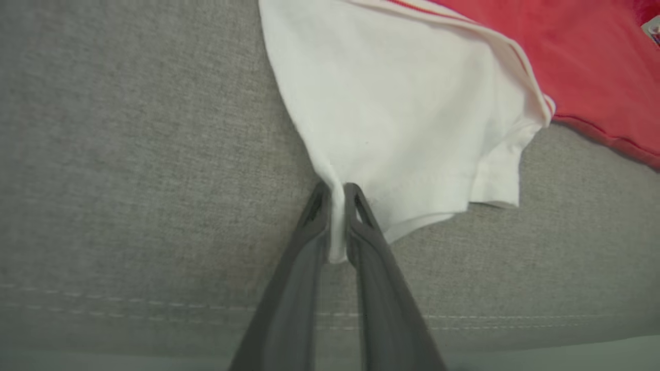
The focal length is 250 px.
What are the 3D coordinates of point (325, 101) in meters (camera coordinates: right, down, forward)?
(-0.002, -0.030, 0.097)

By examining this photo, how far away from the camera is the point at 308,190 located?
9.4 cm

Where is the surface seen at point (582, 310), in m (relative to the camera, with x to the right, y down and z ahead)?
(0.143, 0.074, 0.134)

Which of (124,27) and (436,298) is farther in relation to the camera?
(436,298)

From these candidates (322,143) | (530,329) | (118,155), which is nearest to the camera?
(118,155)

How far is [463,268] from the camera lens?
0.365ft

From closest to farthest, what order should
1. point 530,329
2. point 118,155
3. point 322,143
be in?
point 118,155 → point 322,143 → point 530,329

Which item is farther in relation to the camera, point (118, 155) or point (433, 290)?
point (433, 290)

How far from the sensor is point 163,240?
0.249ft

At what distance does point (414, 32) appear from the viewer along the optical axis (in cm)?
10.8

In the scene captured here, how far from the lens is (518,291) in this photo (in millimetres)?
120

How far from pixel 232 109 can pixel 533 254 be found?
0.152m

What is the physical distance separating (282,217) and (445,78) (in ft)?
0.309

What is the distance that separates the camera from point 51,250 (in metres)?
0.068

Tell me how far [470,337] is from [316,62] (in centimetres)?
13.9

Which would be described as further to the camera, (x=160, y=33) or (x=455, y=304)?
(x=455, y=304)

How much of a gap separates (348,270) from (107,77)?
0.102m

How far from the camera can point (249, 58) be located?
8.6 centimetres

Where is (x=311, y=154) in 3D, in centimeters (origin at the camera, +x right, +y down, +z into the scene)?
(-0.7, -0.9, 9.2)

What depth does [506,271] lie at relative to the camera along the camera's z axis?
0.386 ft

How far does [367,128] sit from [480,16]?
0.277 ft

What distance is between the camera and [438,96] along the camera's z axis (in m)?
0.111

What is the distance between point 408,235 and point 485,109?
0.067 m
